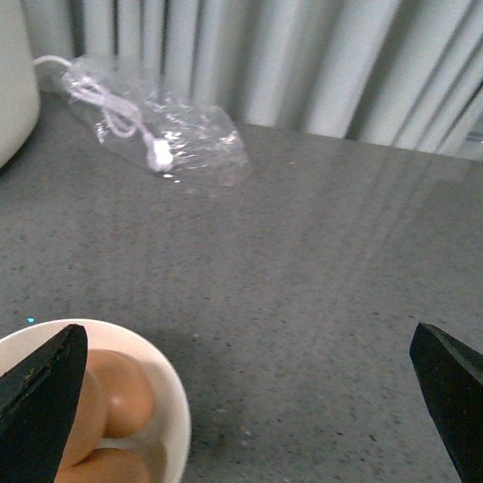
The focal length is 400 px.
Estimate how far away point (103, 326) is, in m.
0.221
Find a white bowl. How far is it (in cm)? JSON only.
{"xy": [161, 443], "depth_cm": 20.1}
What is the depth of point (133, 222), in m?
0.363
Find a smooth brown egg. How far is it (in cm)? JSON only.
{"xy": [123, 379], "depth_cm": 20.8}
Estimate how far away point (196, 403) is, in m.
0.248
